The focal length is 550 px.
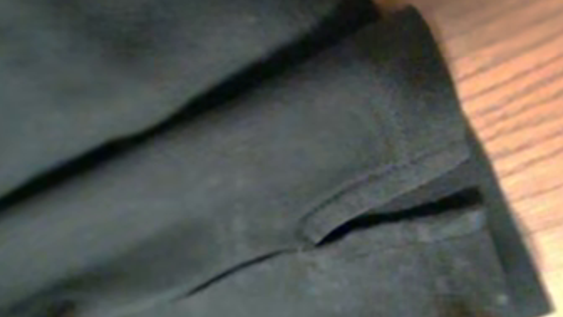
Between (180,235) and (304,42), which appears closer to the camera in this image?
(304,42)

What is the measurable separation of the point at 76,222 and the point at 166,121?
44mm

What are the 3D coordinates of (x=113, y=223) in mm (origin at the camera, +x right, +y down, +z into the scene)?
(-51, 20, 162)

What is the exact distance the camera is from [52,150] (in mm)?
153

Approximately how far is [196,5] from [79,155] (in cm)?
5.5

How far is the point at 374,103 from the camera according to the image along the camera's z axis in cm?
14.7

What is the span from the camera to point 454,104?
14.6 centimetres

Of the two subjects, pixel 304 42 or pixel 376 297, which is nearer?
pixel 304 42

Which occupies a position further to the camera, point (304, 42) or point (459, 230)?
point (459, 230)

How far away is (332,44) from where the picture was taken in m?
0.142

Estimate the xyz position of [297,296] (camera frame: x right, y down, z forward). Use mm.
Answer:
(5, 43, 172)

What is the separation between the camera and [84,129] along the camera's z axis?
151mm

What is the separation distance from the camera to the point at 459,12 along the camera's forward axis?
0.140 metres

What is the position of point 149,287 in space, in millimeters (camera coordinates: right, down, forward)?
(-41, 40, 170)

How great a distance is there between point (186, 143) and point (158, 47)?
2.8 centimetres

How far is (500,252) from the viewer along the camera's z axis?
16.7 cm

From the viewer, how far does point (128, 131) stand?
0.151 meters

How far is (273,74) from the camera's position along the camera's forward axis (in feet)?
0.476

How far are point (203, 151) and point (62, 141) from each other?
4.0cm

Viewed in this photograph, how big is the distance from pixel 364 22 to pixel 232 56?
0.035 m

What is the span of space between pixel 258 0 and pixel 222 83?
24 millimetres
